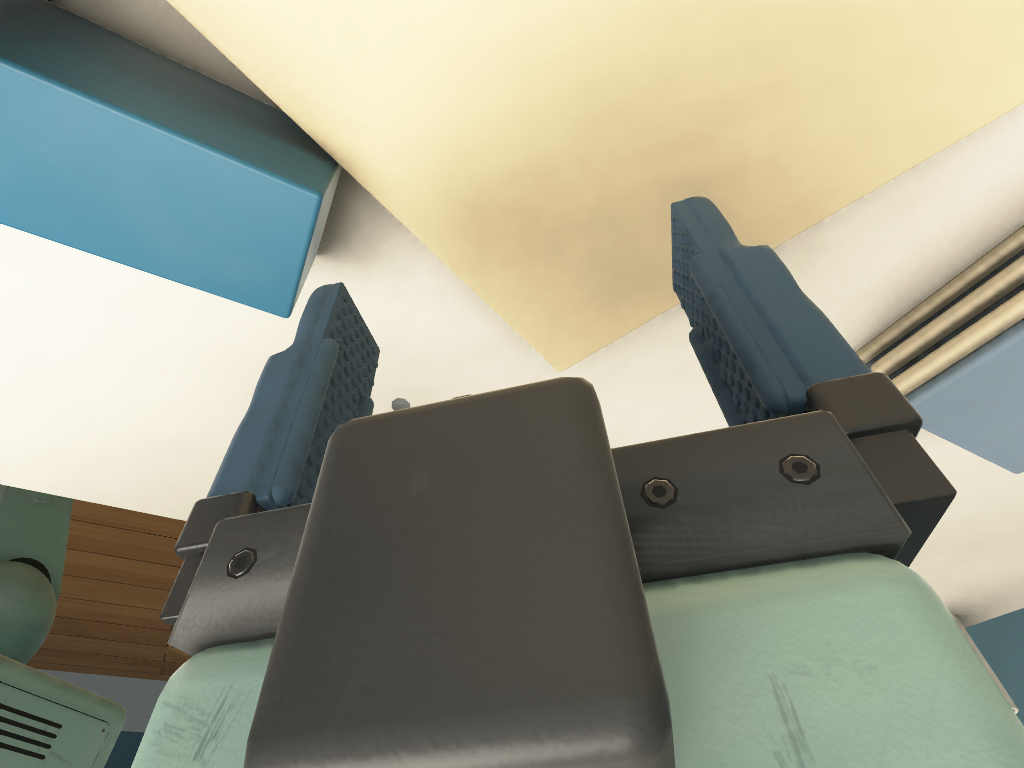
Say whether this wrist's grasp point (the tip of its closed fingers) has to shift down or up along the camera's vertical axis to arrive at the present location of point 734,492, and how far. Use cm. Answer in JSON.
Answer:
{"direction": "down", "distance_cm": 4.4}

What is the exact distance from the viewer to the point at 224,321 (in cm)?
27.2

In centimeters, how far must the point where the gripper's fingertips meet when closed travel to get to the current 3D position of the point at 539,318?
9.4

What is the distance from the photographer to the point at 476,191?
0.202 m

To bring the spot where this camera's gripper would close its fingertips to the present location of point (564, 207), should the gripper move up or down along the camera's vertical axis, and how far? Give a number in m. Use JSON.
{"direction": "up", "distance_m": 0.041}

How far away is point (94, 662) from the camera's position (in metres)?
2.745

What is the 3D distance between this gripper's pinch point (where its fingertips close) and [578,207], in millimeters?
73

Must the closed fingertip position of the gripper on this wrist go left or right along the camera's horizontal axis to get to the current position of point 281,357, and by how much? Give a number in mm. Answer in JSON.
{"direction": "left", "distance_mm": 57}

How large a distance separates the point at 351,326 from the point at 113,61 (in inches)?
4.84

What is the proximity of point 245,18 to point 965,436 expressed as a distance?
0.391 metres

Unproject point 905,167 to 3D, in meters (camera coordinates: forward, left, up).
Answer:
(0.203, -0.155, 0.085)

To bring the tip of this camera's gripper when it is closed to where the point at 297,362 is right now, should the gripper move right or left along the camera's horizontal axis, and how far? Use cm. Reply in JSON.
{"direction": "left", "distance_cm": 5.2}

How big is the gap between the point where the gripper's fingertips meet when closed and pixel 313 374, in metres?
0.064

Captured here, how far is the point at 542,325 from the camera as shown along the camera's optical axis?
0.251m

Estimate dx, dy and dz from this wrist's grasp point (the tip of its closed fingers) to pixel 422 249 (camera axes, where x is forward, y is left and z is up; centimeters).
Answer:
(9.2, 4.3, 3.4)

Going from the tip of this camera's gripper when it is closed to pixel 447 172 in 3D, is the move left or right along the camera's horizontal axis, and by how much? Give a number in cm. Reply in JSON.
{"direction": "left", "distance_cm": 2.4}

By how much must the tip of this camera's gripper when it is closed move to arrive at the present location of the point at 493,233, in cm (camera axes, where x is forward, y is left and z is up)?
(6.0, 0.7, 3.2)

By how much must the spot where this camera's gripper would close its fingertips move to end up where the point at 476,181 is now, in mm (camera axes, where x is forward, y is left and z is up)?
(44, 13, 48)

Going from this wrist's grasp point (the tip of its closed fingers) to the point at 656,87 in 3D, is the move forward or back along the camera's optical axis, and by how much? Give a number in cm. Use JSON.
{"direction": "forward", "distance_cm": 2.3}

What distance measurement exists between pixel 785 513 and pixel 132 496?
452 mm
